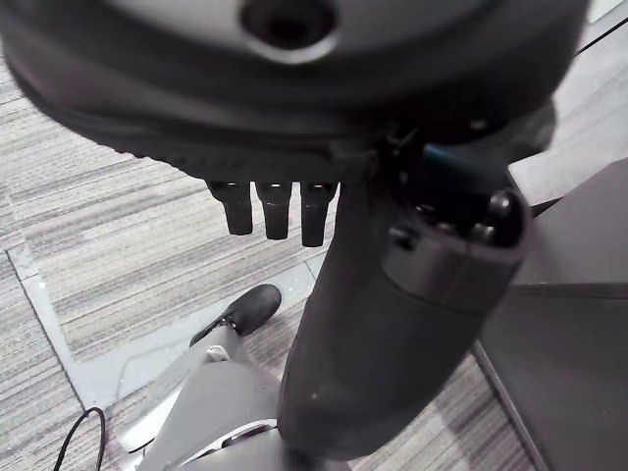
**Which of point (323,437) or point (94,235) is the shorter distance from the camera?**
Should be point (323,437).

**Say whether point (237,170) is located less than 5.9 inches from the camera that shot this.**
yes

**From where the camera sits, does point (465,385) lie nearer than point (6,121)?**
no

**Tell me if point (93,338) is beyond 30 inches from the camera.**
no

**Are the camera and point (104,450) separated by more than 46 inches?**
no

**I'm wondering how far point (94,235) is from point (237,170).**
23.8 inches or so.

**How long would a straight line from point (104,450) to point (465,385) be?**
Roughly 29.0 inches.

